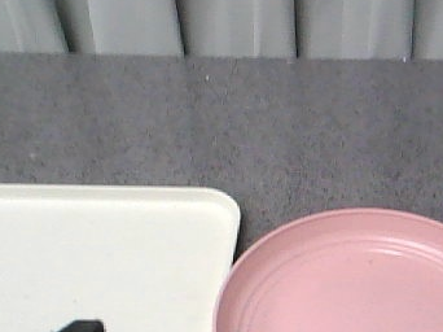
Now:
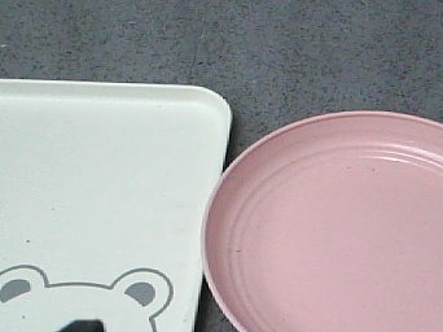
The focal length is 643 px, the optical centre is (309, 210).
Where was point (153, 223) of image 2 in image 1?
[167, 313]
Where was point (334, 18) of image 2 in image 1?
[333, 127]
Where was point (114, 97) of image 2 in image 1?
[133, 200]
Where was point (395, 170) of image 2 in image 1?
[391, 262]
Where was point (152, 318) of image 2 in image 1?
out of view
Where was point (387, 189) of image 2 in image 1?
[384, 280]
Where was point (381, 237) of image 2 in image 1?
[379, 324]
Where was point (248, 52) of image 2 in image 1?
[254, 158]
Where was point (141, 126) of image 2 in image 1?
[158, 225]
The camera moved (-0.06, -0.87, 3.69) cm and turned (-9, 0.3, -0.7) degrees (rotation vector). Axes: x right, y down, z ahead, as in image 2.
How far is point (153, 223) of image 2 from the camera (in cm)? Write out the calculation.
Match in image 1: (167, 313)
Lens distortion: small
Corrected for the turn = (167, 313) rotated by (9, -0.3, 0.7) degrees = (165, 209)
Shift in y = 209 − 223 = -14 px
Pixels from centre = 209 − 210 = -1 px
Depth = (focal length × move down − pixels from centre × move ahead) / shift = (643 × (-0.87) − (-1) × 3.69) / (-14) = (-559.41 − (-3.69)) / (-14) = -555.72 / (-14) = 39.7 cm
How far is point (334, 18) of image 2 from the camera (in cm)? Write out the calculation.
Match in image 1: (333, 127)
Lens distortion: small
Corrected for the turn = (333, 127) rotated by (9, -0.3, 0.7) degrees = (332, 22)
Shift in y = 22 − 18 = 4 px, too small to triangulate
Depth ≈ 55.7 cm
